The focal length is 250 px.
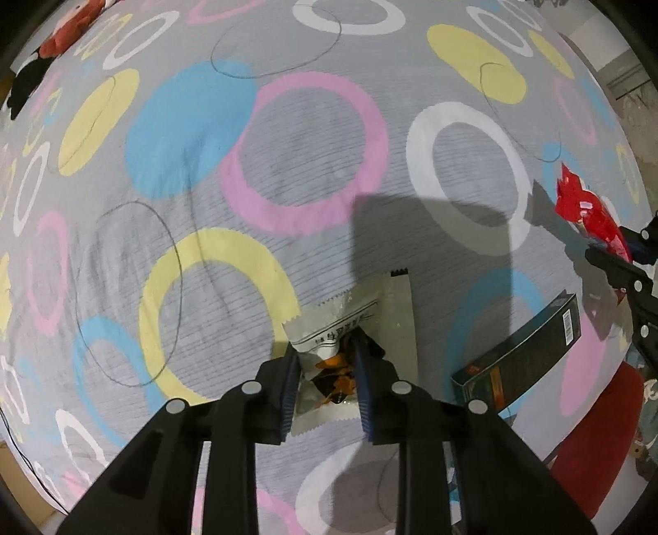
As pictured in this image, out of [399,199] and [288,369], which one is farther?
[399,199]

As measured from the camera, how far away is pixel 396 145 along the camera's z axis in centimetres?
12.6

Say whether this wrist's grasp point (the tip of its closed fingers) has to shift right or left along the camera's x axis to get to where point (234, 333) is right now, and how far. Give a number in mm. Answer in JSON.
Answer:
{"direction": "left", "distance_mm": 47}

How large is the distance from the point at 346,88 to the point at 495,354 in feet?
0.60

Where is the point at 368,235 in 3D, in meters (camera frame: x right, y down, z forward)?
(0.021, -0.021, 0.125)

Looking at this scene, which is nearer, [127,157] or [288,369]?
[288,369]

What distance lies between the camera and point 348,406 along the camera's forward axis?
11.8 centimetres

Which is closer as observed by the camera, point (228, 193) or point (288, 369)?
point (288, 369)

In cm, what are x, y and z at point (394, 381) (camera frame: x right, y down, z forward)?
(2.4, 3.7, 8.1)

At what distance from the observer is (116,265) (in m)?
0.12

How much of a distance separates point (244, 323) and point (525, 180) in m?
0.21

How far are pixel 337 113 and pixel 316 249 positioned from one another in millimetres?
82

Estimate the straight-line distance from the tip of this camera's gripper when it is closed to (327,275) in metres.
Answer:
0.04

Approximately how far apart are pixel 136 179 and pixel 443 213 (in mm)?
188

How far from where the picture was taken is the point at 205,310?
0.392ft

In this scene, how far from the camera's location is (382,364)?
0.296 feet

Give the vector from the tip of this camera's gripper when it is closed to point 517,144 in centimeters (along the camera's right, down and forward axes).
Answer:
(14.6, -13.6, 0.0)

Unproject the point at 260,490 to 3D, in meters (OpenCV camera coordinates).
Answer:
(-0.043, 0.137, 0.115)

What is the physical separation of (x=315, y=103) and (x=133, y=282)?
0.15m

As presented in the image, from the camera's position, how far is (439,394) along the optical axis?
0.12 meters

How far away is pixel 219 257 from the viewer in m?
0.12

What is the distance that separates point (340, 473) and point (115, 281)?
181 mm

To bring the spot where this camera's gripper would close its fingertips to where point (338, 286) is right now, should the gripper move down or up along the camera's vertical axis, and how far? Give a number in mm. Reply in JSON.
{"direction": "up", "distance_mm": 30}

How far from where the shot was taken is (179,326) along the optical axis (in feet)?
0.39

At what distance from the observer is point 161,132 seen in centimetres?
11.9
